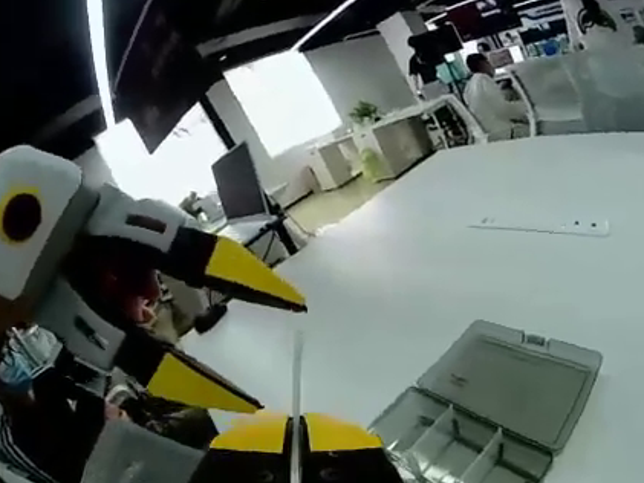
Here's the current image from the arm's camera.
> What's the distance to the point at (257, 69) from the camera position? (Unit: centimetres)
Around 455.0 centimetres.
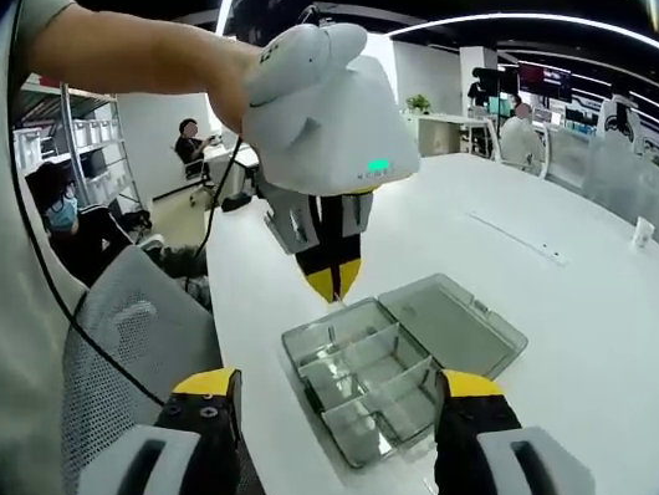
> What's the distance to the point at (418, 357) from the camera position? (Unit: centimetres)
Around 24.2 centimetres.
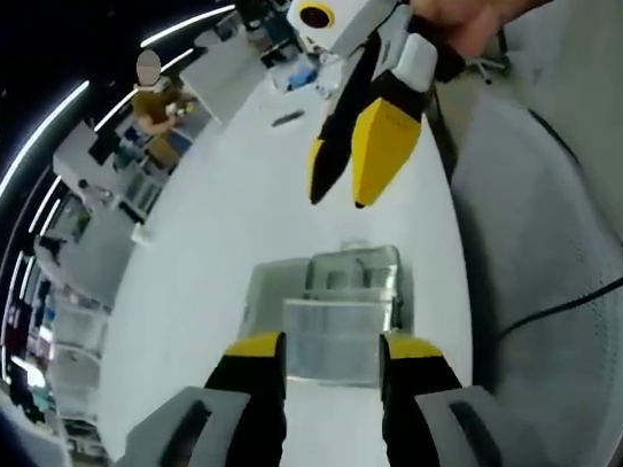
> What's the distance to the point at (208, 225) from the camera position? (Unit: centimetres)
Around 60.8 centimetres.
